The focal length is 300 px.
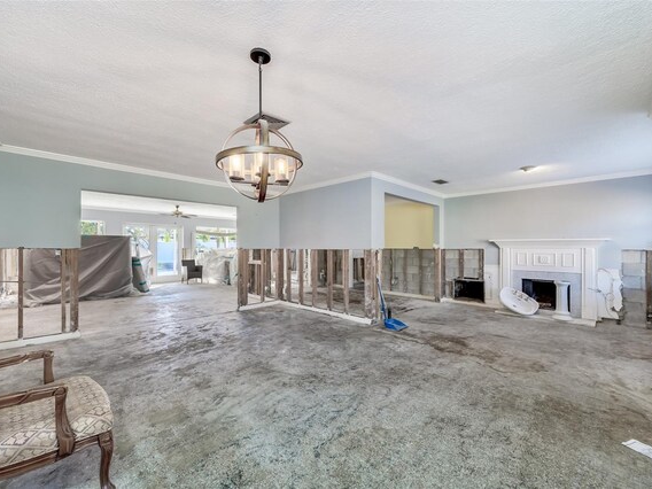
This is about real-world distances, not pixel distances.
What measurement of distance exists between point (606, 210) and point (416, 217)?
4.09 meters

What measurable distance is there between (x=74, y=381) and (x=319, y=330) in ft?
10.1

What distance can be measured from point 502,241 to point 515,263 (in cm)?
53

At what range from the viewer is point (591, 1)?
166cm

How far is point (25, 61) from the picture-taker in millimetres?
2126

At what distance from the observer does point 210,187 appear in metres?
6.03

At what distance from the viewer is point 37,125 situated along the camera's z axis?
3273mm

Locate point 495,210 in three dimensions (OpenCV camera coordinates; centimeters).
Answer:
(387, -78, 688)

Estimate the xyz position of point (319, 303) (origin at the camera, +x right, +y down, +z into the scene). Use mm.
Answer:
(-134, 1213, 6096)

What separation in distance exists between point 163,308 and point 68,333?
2.06 meters

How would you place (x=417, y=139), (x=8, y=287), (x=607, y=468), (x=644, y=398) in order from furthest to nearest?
(x=8, y=287)
(x=417, y=139)
(x=644, y=398)
(x=607, y=468)

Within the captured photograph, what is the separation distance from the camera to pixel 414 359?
3309mm

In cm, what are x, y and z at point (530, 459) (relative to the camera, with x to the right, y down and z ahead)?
(120, 127, 177)

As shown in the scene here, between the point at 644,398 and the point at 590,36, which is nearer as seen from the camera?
the point at 590,36

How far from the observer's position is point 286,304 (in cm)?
626

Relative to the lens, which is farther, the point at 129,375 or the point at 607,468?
the point at 129,375

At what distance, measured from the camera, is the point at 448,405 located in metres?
2.35

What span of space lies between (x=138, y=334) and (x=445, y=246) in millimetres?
6798

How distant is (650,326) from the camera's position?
4.86 meters

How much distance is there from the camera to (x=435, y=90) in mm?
2578

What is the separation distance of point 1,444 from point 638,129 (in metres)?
5.75

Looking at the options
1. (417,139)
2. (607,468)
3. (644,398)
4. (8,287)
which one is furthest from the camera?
(8,287)

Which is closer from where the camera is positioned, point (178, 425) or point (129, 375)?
point (178, 425)
